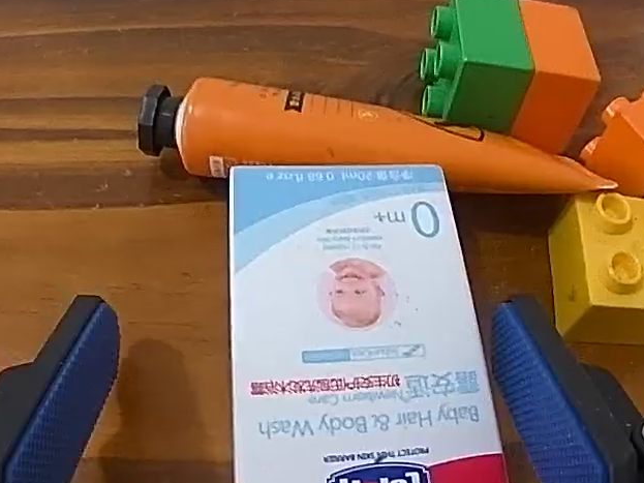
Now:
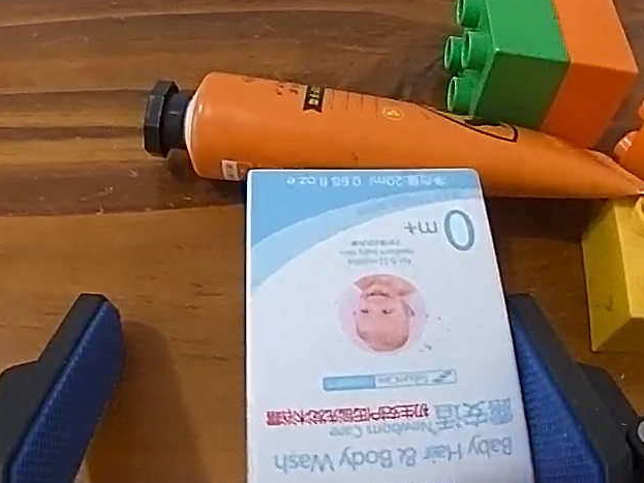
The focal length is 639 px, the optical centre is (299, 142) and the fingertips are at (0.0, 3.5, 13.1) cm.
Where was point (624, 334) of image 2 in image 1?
[587, 322]
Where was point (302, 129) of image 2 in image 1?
[282, 128]
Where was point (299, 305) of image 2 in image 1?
[278, 286]
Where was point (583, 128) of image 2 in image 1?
[551, 134]
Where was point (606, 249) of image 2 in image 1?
[568, 243]
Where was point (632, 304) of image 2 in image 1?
[592, 293]
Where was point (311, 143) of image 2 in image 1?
[291, 140]
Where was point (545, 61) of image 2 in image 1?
[512, 70]
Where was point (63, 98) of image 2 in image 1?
[63, 103]
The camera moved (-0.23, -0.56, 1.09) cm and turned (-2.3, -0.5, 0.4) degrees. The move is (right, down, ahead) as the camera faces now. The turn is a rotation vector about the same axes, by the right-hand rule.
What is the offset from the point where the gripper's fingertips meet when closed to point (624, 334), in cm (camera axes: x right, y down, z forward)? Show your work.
Same point in image 1: (587, 322)
Lens distortion: too large to triangulate
Estimated depth: about 11.5 cm
Right of the camera: about 6.7 cm
Down from the camera: about 4.0 cm
Offset = (right, down, depth) - fingertips = (6.7, 4.0, 11.5) - (0.0, 3.5, 13.1) = (6.7, 0.5, -1.6) cm
Between the fingers? no
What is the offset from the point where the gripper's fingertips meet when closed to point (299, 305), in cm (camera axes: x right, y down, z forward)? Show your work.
Same point in image 1: (278, 286)
Lens distortion: small
With the camera's turn undone = (278, 286) rotated by (2.3, 0.5, -0.4) degrees = (285, 259)
Disparity in y = 259 - 305 = -46 px
Pixels from centre = 259 - 142 = 117 px
Depth = (focal length * move down - pixels from centre * move ahead) / disparity = (639 * (-0.56) - 117 * 1.09) / (-46) = (-357.84 - 127.53) / (-46) = -485.37 / (-46) = 10.6 cm
Right of the camera = (x - centre x) * depth / focal length = (299 - 299) * 10.6 / 639 = 0.0 cm
Down from the camera = (y - centre y) * depth / focal length = (305 - 142) * 10.6 / 639 = 2.7 cm
Offset = (right, down, depth) - fingertips = (0.0, 2.7, 10.6) - (0.0, 3.5, 13.1) = (0.0, -0.8, -2.5) cm
Between the fingers? maybe
